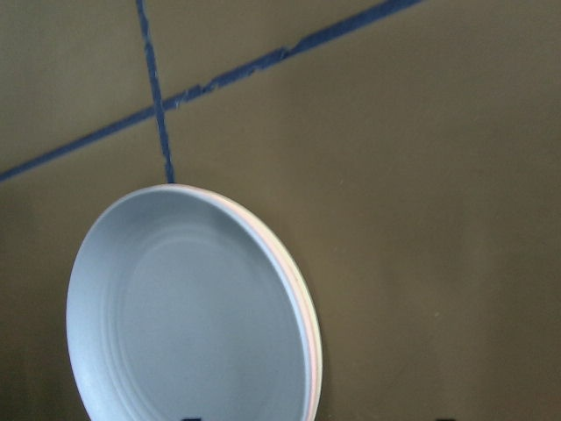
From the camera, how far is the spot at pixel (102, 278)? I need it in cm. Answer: Depth: 36.1 centimetres.
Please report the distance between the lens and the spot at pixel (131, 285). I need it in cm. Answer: About 35.9 centimetres.
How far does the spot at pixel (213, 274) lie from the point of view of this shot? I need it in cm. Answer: That's 31.8 centimetres.
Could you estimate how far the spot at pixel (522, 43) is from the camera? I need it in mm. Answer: It's roughly 234 millimetres from the lens.
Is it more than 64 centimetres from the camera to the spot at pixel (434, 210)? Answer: No
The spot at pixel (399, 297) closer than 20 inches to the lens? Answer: Yes
